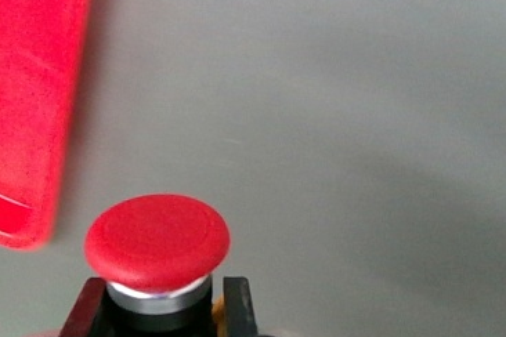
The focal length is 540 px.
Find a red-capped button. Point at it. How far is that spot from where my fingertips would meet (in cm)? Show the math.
Where the fingertips would meet: at (168, 331), depth ≈ 16.4 cm
Red-capped button: at (152, 243), depth ≈ 13.8 cm
Ahead = object depth − fingertip depth = 13.8 − 16.4 = -2.6 cm
Right of the fingertips ≈ -0.2 cm
Down from the fingertips ≈ -3.3 cm
Total distance = √(ahead² + right² + down²) = √((-2.6)² + (-0.2)² + (-3.3)²) = 4.2 cm
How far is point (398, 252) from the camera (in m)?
0.38
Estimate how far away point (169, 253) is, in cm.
13.4
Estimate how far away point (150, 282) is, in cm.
12.8
